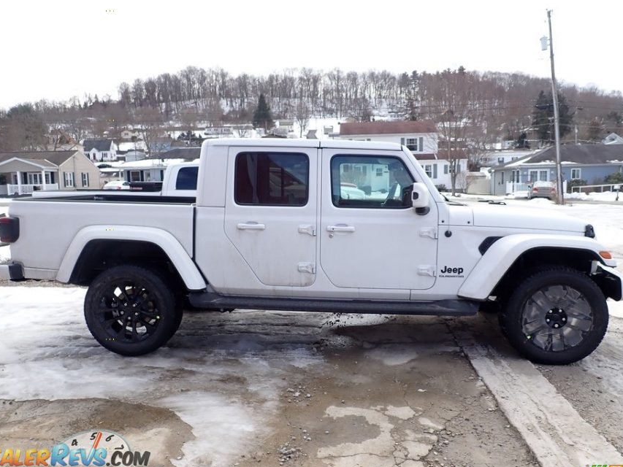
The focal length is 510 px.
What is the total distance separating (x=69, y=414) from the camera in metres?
3.77

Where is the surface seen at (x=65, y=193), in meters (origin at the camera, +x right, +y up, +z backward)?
(-2.80, 0.45, -5.77)

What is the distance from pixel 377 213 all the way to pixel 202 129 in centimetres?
7024

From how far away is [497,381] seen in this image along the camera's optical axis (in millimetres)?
4336

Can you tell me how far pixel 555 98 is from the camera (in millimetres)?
32771

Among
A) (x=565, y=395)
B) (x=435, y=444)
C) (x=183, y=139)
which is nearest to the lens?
(x=435, y=444)

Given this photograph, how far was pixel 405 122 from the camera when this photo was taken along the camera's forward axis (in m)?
59.9

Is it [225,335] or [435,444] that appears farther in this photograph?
[225,335]

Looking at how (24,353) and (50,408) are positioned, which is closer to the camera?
(50,408)

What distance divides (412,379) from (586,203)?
101 ft

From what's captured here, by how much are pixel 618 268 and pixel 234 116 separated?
69.7m

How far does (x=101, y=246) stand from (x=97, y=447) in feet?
7.09

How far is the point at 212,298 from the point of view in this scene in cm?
478

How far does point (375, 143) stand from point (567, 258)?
2172mm

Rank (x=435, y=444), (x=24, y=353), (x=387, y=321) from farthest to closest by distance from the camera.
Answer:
(x=387, y=321), (x=24, y=353), (x=435, y=444)

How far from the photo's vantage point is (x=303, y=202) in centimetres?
476

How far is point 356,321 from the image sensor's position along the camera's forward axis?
6.19 m

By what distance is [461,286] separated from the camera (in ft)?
15.4

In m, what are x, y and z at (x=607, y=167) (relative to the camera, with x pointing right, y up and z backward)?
(30.86, 6.90, -53.08)

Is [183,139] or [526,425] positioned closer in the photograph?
[526,425]

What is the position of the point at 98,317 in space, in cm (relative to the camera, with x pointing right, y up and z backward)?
(-205, -80, -487)

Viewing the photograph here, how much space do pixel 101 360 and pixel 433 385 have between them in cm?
310

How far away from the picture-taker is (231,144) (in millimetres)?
4890
